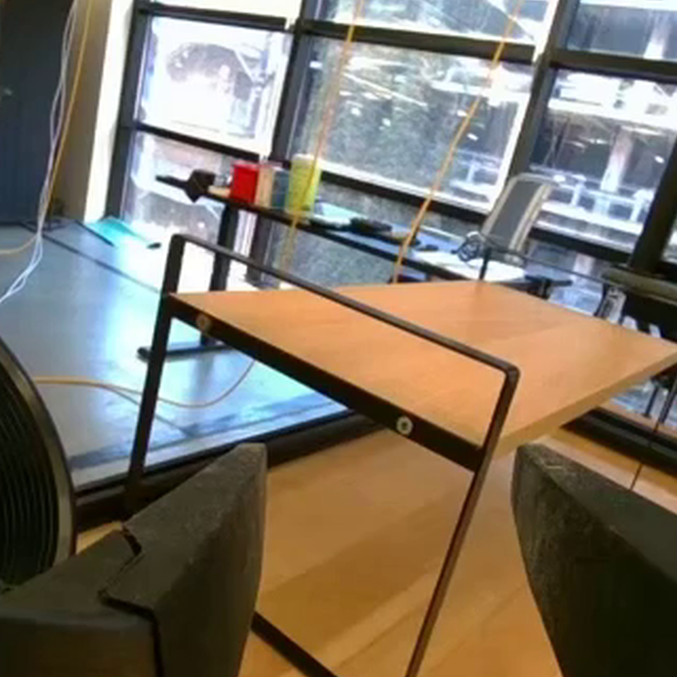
Input: how far from the black frame rail at pixel (471, 454) are the gripper tips right now
(1) 0.075 m
(2) 0.161 m
(3) 0.035 m
(4) 0.347 m
Output: (2)
